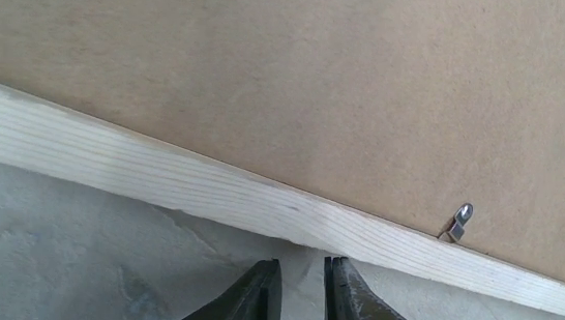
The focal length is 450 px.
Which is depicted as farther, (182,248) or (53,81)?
(182,248)

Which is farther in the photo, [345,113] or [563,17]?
[563,17]

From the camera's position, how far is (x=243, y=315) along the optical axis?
0.09 metres

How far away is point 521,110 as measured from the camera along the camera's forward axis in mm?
173

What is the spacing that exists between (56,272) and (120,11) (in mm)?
70

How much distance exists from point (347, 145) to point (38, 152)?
86 mm

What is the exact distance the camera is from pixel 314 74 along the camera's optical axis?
13.6cm

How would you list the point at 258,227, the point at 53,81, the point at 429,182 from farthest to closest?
the point at 429,182, the point at 258,227, the point at 53,81

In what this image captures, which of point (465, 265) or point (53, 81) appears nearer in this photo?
point (53, 81)

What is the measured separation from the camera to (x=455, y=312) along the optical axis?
7.73 inches

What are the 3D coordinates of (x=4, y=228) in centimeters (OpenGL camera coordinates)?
(-7.0, -1.7, -11.7)

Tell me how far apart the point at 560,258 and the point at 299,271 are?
145mm

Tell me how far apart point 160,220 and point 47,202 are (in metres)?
0.03

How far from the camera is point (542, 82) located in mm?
175

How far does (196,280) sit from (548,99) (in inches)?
6.21

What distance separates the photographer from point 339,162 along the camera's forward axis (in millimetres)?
146

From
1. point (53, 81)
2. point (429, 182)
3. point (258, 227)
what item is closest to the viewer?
point (53, 81)

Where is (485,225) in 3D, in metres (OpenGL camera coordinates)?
(0.087, -0.028, -0.180)

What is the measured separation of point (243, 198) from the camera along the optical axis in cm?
12.7

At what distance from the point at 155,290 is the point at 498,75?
0.14 metres

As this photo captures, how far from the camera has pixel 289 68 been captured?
0.13 m

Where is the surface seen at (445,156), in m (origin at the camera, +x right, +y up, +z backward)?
(0.061, 0.001, -0.162)

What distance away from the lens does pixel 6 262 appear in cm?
11.9
